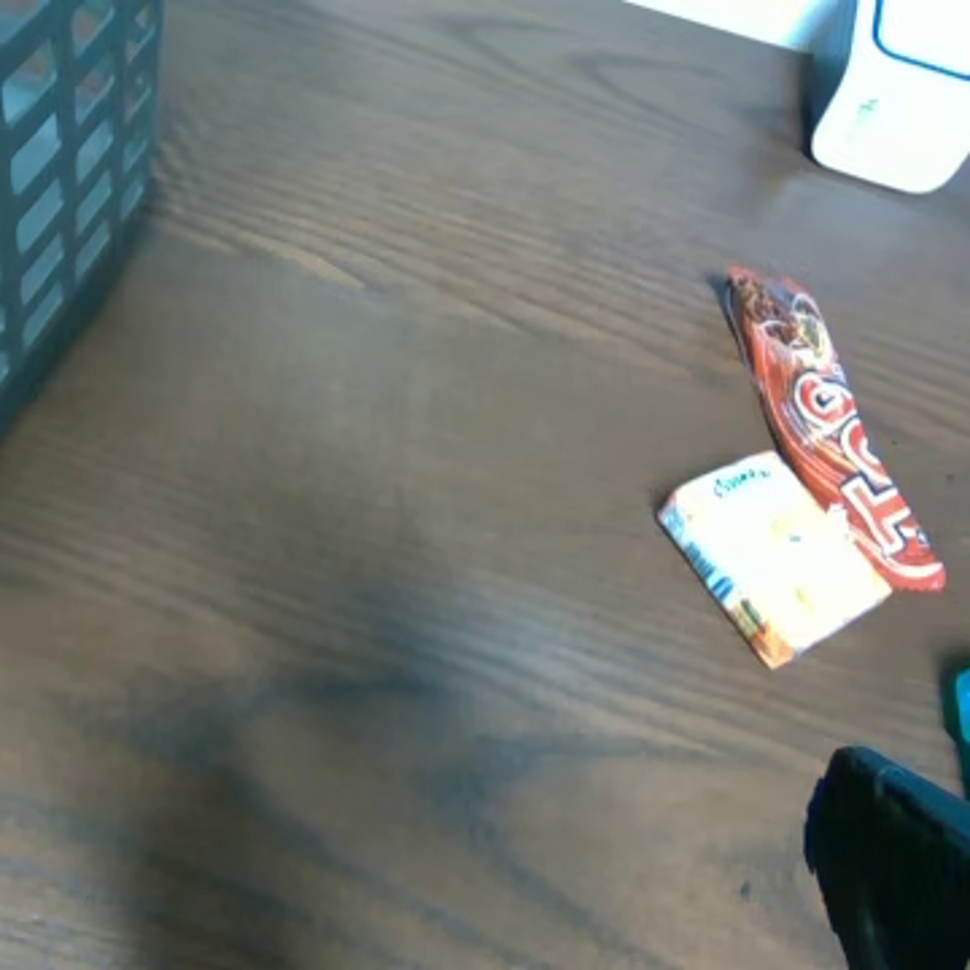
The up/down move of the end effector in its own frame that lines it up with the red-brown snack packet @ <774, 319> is 3.8 cm down.
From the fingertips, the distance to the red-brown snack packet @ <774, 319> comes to 38.2 cm.
